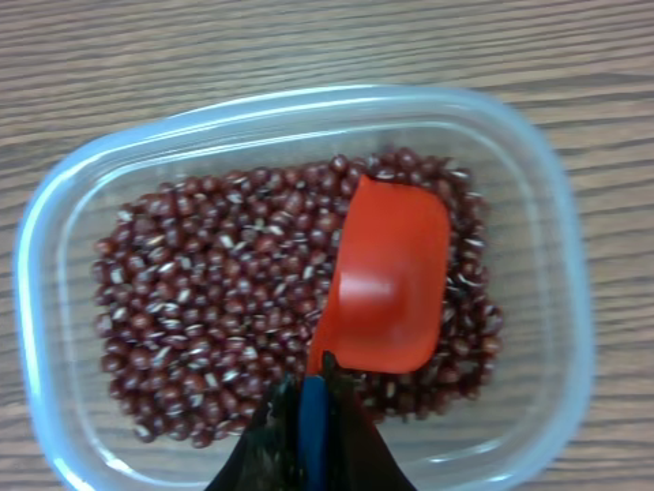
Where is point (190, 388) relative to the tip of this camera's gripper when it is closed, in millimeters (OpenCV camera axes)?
(-44, 12, 48)

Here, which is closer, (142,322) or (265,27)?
(142,322)

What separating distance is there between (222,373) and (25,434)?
0.125 meters

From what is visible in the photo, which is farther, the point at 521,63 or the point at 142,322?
the point at 521,63

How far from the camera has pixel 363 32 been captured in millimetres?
193

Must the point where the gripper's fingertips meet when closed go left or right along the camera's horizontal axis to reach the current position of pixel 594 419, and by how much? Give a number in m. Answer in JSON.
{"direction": "right", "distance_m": 0.115}

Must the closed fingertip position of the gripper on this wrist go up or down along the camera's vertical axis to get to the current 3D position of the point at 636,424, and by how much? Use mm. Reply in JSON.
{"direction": "down", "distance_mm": 42}

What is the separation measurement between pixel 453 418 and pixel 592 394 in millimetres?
60

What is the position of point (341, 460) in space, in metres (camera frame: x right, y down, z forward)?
(0.002, 0.031, 0.063)

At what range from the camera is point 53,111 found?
0.199 m

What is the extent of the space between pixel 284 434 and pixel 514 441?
0.511 ft

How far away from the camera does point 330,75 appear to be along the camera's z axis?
193 millimetres

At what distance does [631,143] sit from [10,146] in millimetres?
275

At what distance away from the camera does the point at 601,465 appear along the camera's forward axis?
0.188 m

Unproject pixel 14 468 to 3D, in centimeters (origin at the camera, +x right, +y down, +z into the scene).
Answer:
(-14.2, 10.1, 19.9)

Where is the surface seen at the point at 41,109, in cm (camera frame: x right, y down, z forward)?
(-13.0, -6.2, 19.9)

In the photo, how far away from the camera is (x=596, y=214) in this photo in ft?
0.619

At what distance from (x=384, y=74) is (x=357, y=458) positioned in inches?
6.63

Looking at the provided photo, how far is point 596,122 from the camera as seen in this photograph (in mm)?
189

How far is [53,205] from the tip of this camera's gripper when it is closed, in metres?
0.094

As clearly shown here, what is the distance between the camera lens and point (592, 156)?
189 mm

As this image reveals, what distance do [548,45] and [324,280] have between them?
0.475ft

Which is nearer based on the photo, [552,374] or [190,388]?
[190,388]

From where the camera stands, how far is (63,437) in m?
0.125

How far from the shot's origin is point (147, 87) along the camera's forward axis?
0.645 feet
